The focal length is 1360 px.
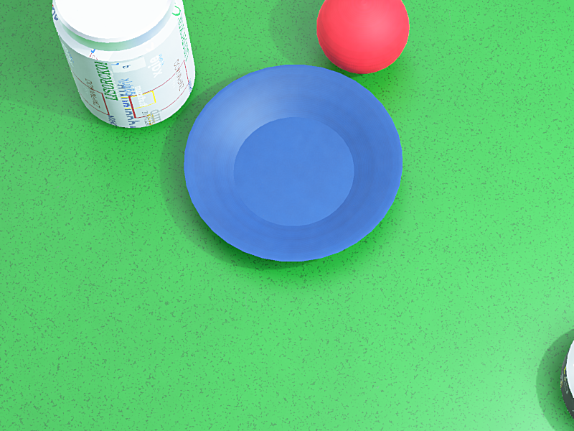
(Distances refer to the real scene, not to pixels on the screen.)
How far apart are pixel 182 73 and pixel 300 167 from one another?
0.107 meters

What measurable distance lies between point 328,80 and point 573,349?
26.1 cm

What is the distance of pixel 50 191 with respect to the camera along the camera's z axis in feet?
3.192

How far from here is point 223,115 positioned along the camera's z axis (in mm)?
975

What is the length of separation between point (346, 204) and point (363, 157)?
3.7cm

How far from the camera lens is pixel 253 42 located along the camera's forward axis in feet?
3.336

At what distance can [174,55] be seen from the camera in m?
0.930

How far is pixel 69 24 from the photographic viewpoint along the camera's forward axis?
0.887 metres

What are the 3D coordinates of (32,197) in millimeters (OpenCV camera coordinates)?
(-181, -13, 971)

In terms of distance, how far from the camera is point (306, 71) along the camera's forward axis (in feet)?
3.221

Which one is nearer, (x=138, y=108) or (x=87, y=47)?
(x=87, y=47)

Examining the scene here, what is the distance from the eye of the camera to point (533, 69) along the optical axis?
100.0cm

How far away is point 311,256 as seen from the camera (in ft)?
3.028

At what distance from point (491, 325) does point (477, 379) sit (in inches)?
1.55

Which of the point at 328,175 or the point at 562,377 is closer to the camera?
the point at 562,377

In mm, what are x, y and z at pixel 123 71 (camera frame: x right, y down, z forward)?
(-110, -96, 910)

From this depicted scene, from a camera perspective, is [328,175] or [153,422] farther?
[328,175]
